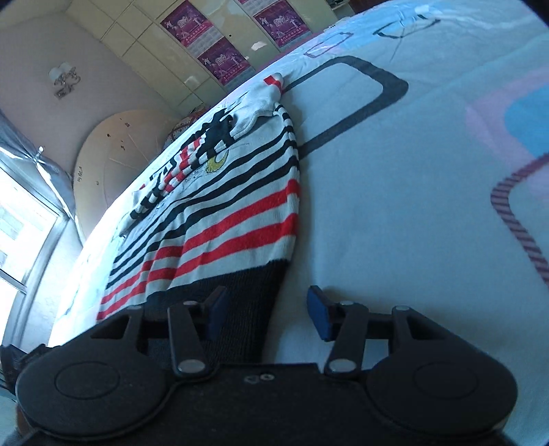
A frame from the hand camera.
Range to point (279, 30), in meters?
The depth is 2.039 m.
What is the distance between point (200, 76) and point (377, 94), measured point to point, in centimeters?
Roughly 282.3 cm in a straight line.
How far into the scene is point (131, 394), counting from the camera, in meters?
I'd estimate 0.043 m.
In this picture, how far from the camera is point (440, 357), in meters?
0.053 m, roughly.
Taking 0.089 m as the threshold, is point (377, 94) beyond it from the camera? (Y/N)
Y
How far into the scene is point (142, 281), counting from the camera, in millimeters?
It's roughly 308 mm from the lens.
